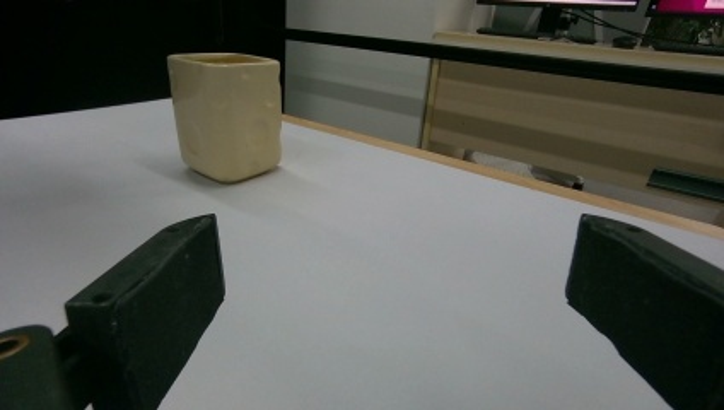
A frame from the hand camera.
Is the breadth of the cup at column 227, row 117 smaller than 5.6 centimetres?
nope

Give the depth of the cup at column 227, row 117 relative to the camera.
323 millimetres

